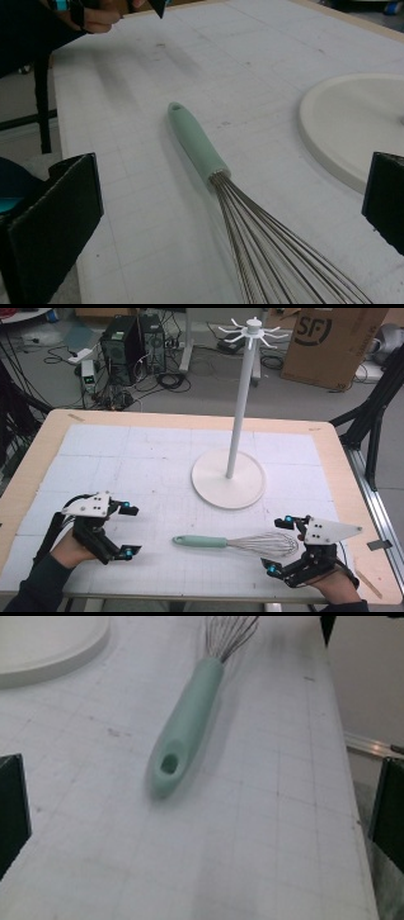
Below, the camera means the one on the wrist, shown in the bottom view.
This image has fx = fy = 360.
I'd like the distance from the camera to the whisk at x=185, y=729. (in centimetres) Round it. The depth is 22 centimetres.
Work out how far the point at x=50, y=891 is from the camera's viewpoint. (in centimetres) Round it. Roughly 15 centimetres from the viewpoint.
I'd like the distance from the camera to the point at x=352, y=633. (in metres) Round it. About 2.27 metres.
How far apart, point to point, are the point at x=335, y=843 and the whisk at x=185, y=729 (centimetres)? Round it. Roughly 11 centimetres in a straight line.
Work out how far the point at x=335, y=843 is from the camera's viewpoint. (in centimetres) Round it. That's 21 centimetres.
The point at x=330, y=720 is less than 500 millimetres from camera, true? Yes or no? Yes.
